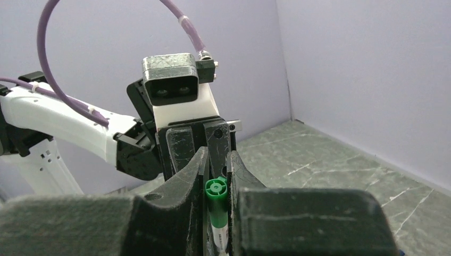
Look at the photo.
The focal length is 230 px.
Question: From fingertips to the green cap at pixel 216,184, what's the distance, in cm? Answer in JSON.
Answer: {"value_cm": 3.6}

